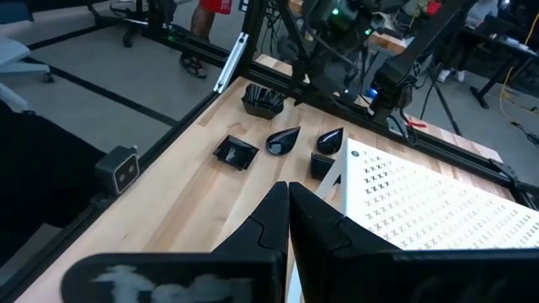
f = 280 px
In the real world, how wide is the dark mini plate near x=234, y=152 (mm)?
60 mm
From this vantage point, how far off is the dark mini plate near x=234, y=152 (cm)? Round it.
Somewhere near 46 cm.
